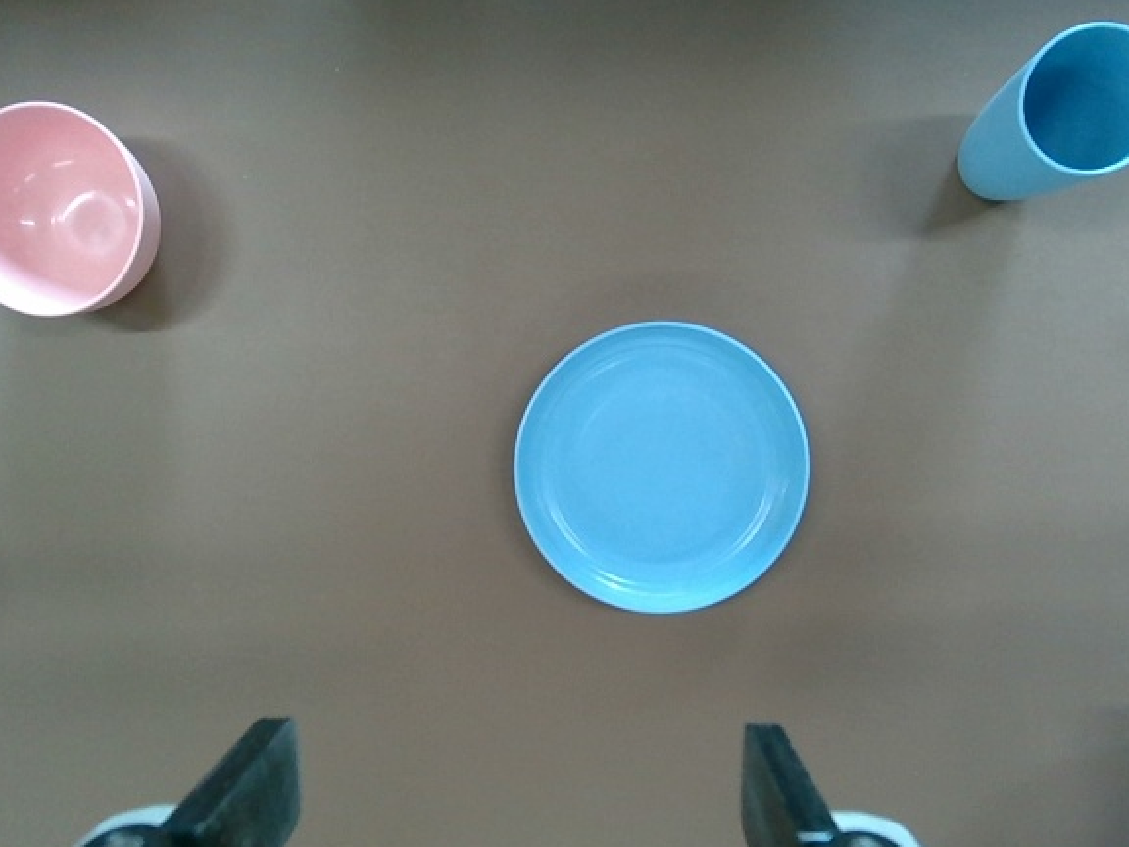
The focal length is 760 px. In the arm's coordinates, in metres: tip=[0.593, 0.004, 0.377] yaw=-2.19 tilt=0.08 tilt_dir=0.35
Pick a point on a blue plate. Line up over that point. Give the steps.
Blue plate: at (661, 444)
Where the gripper would land: (593, 513)
Offset right in the picture ≈ 0.048 m
Offset up in the picture ≈ 0.049 m
Picture right, in the arm's axes = (cos(yaw), sin(yaw)) = (cos(-2.19), sin(-2.19)) = (-0.580, -0.814)
Picture up, in the arm's axes = (-sin(yaw), cos(yaw)) = (0.814, -0.580)
Move = offset right × picture right + offset up × picture up = 0.048 × (-0.580, -0.814) + 0.049 × (0.814, -0.580) = (0.012, -0.067) m
New position = tip + move = (0.593, 0.004) + (0.012, -0.067) = (0.605, -0.063) m
Length of the move = √(0.012² + (-0.067)²) = 0.068 m
Lined up to begin with (within 0.02 m)? 0.068 ≥ 0.02, so no
